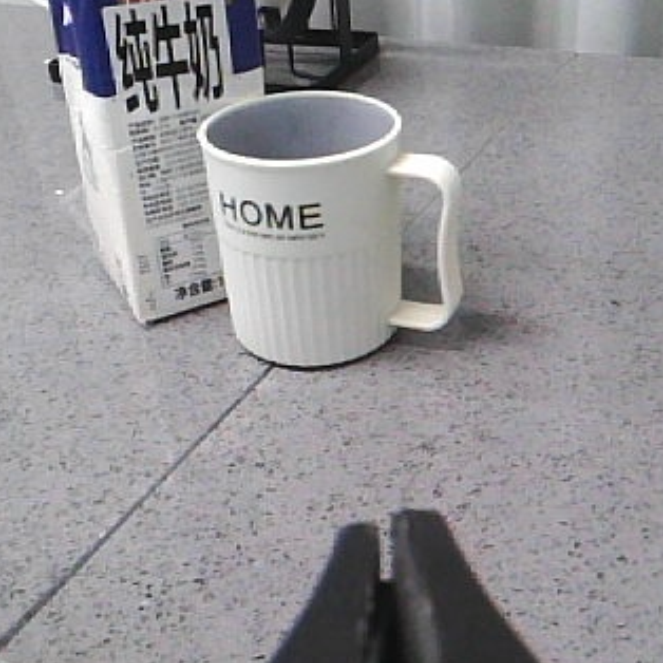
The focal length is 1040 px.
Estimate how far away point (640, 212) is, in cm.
55.4
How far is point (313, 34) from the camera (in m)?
0.815
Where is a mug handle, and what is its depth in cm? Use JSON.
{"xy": [414, 165], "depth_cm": 41.3}
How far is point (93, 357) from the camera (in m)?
0.457
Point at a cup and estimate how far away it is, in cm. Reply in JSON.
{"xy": [307, 167], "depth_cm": 39.2}
